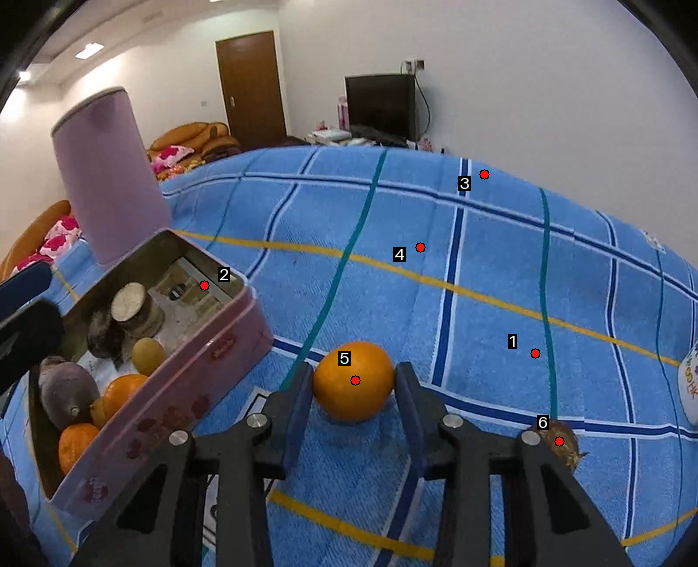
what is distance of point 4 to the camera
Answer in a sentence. From the lens, point 4 is about 7.7in away.
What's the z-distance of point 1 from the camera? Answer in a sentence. Point 1 sits 5.5in from the camera.
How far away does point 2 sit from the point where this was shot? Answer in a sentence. The estimated depth of point 2 from the camera is 7.7in.
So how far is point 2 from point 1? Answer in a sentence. Going straight from point 2 to point 1 covers 9.8in.
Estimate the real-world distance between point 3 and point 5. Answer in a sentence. Point 3 and point 5 sit about 8.0in from each other.
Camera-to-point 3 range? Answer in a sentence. In camera coordinates, point 3 has a depth of 7.7in.
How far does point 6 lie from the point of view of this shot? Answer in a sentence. Seen from the camera, point 6 lies at a depth of 3.3in.
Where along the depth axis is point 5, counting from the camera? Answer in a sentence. In camera coordinates, point 5 has a depth of 4.2in.
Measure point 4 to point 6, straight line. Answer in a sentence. Point 4 and point 6 sit about 6.3in from each other.
